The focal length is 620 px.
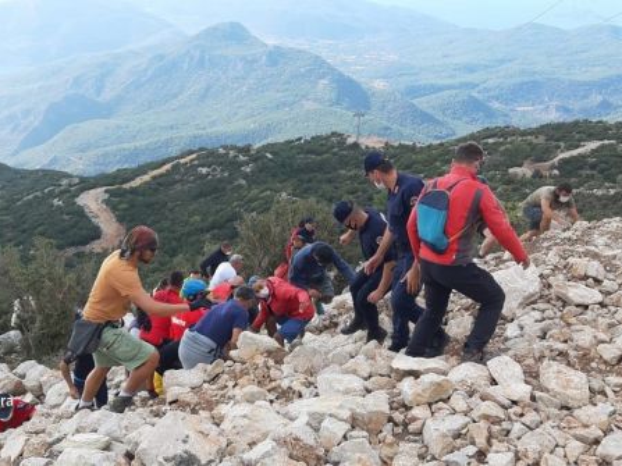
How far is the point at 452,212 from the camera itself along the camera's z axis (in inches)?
173

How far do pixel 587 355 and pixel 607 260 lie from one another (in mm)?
2408

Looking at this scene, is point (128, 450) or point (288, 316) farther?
point (288, 316)

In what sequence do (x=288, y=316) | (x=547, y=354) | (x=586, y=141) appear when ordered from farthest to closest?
1. (x=586, y=141)
2. (x=288, y=316)
3. (x=547, y=354)

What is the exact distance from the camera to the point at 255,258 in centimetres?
1876

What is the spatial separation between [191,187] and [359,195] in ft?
51.4

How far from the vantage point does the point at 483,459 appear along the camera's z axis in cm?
363

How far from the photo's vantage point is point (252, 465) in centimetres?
365

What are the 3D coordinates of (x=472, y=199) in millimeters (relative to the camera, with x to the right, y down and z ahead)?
(1138, -235, 4359)

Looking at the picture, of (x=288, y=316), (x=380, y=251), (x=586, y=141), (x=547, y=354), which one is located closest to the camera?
(x=547, y=354)

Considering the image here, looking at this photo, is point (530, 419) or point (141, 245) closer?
point (530, 419)

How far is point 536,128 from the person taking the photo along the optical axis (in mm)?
51659

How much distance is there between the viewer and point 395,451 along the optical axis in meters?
3.89

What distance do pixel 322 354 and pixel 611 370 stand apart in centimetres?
236

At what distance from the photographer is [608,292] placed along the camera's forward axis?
6037 mm

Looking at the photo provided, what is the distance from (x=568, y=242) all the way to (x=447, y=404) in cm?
483

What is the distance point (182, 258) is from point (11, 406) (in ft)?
64.9

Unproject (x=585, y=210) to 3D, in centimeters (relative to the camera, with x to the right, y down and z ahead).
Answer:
(1057, -86, 2386)

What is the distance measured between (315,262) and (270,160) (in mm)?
45017

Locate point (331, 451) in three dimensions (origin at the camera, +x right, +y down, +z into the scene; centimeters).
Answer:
(13, 134, 380)

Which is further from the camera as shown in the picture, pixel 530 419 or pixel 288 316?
pixel 288 316

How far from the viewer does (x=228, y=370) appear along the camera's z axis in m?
5.66

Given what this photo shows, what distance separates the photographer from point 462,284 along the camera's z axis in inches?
180
